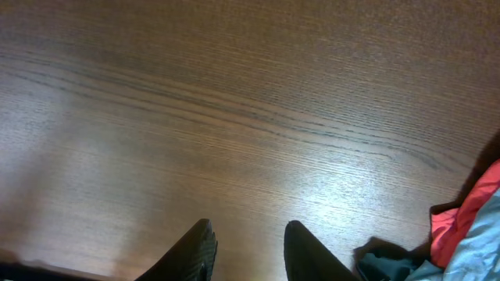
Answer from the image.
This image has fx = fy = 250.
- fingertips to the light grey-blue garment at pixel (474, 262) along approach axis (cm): 11.5
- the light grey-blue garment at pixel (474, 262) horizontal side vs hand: right
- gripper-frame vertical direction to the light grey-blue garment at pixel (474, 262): down
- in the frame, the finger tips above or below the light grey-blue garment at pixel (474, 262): above
